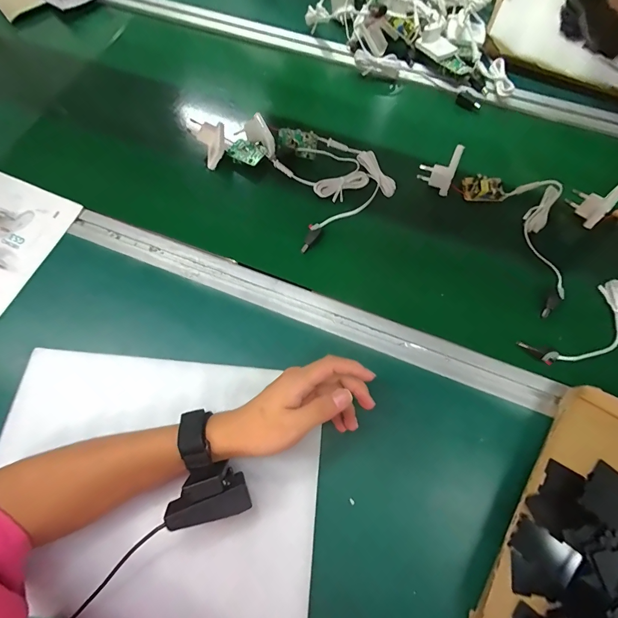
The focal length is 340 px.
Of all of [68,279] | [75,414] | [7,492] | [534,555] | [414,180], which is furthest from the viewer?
[414,180]

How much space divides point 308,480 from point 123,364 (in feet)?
0.793

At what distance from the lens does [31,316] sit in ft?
1.386

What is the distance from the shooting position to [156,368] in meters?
0.384

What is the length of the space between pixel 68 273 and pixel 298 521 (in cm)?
40.7

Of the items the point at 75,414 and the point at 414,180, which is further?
the point at 414,180

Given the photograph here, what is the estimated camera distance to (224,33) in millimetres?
585

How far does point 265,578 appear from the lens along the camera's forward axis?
31.5 centimetres

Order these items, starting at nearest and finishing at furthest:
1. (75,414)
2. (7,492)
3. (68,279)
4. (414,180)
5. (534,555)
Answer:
(7,492)
(534,555)
(75,414)
(68,279)
(414,180)

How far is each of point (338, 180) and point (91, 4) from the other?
0.623 m

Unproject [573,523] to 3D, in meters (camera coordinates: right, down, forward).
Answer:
(0.250, 0.203, 0.319)

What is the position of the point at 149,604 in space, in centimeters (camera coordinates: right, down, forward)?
(-14.8, 27.4, 31.3)

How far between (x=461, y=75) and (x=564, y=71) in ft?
0.516

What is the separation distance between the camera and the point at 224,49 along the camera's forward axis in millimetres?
806

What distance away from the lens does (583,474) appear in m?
0.334

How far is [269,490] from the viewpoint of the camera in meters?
0.329

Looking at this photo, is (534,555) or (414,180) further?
(414,180)

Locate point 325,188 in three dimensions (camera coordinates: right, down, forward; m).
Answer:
(0.022, -0.166, 0.464)

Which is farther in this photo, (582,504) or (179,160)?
(179,160)

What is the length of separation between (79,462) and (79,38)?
0.804 m

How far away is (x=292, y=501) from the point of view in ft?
1.077

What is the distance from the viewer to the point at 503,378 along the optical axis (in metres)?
0.381

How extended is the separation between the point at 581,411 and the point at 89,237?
2.024 ft
